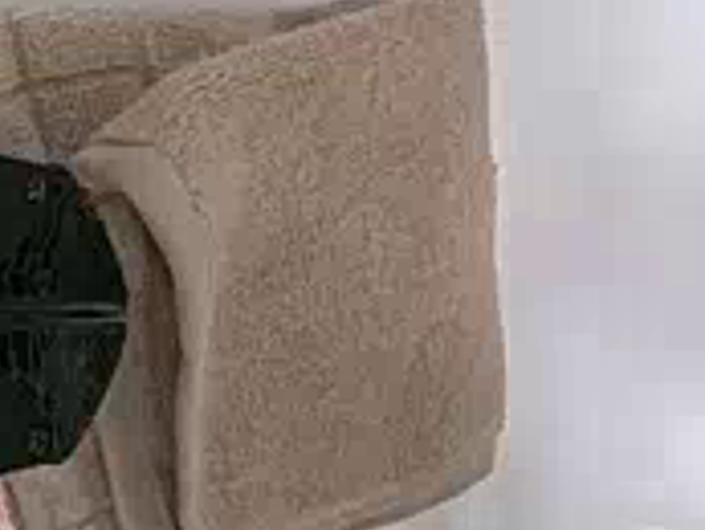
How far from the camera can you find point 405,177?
0.274 m

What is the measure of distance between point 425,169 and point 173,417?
108 millimetres

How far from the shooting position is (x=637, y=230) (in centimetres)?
48.4

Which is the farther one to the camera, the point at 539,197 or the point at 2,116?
the point at 539,197

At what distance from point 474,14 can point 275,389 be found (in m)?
0.134

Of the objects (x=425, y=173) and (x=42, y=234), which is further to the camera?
(x=425, y=173)

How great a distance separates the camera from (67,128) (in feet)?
0.748

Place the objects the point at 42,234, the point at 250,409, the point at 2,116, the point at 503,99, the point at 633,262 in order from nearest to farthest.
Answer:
the point at 42,234
the point at 2,116
the point at 250,409
the point at 503,99
the point at 633,262

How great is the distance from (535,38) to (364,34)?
0.157 m

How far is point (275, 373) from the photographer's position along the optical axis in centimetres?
25.7

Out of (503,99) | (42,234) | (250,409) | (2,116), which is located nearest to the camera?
(42,234)

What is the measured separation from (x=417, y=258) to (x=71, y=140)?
0.110m

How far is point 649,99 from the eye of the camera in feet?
1.522

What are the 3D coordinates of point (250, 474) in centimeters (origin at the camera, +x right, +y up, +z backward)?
(-2.9, -6.2, -25.8)

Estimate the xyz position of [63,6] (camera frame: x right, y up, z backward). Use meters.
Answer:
(-0.076, 0.068, -0.242)

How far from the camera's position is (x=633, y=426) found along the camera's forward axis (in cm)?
53.2

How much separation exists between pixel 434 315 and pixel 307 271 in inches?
2.24

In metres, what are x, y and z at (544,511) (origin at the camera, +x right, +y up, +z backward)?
(0.106, -0.137, -0.476)

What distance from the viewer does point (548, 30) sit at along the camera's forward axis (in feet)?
1.285

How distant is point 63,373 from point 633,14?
1.183 ft

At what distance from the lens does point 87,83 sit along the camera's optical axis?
9.00 inches

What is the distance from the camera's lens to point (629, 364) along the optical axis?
513 millimetres

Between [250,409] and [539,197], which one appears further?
[539,197]
